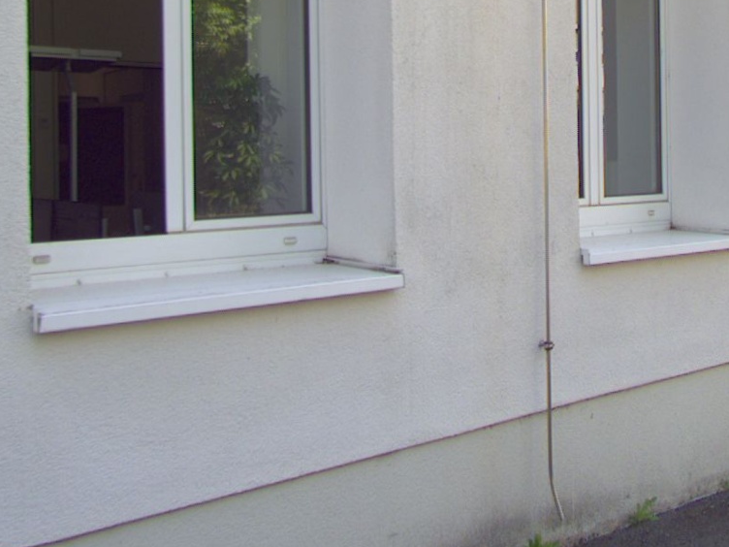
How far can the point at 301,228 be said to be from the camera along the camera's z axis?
343cm

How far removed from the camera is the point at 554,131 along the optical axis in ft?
11.6

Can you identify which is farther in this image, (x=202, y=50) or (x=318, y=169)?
(x=318, y=169)

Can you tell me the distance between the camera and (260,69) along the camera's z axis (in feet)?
12.5

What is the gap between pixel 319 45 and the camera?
11.1 ft

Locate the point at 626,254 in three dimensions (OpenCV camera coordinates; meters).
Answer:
(1.03, -0.07, 3.75)

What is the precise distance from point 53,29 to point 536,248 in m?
5.31

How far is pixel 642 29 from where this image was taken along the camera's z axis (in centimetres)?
473

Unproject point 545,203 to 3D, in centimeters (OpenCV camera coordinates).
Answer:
(67, -25, 354)

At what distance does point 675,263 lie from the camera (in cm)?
404

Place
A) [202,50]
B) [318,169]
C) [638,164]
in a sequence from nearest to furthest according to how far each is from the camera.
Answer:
[202,50] < [318,169] < [638,164]

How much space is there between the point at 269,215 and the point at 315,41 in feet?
2.02

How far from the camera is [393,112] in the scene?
3.12 m

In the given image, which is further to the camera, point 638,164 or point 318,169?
point 638,164

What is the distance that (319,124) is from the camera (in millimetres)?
3401

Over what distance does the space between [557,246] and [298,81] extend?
1.14 metres

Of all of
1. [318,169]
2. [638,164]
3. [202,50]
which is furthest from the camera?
[638,164]

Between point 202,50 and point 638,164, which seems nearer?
point 202,50

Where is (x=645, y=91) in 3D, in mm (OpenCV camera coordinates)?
(1444, -897, 4814)

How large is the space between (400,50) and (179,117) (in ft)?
2.42

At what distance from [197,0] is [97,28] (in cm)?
502

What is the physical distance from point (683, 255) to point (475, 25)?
1454mm

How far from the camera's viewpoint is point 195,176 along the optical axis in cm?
314
